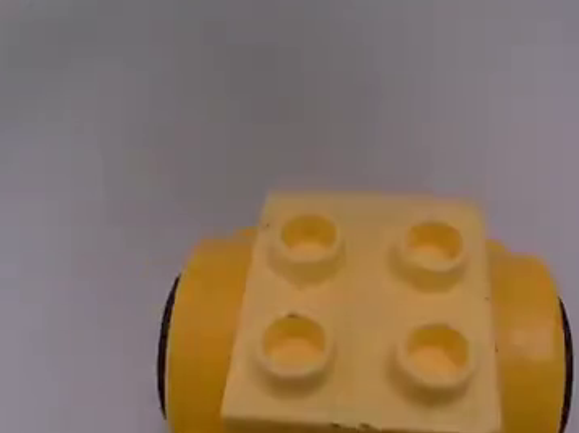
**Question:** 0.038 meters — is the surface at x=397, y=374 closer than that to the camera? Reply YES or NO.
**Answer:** NO

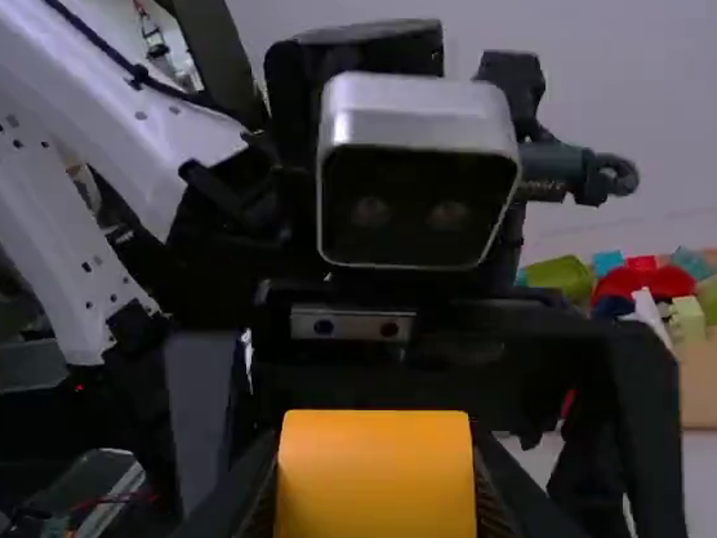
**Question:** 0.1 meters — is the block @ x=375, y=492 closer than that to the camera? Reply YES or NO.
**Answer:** YES

